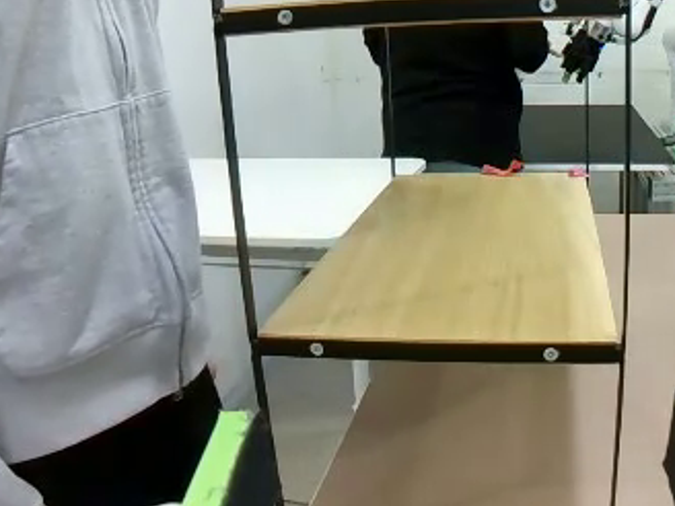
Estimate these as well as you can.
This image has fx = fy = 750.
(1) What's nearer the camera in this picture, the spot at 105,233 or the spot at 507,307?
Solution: the spot at 507,307
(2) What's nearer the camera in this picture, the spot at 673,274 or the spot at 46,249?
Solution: the spot at 46,249
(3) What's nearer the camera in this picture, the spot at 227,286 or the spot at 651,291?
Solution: the spot at 651,291
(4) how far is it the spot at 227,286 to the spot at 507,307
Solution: around 1883 millimeters
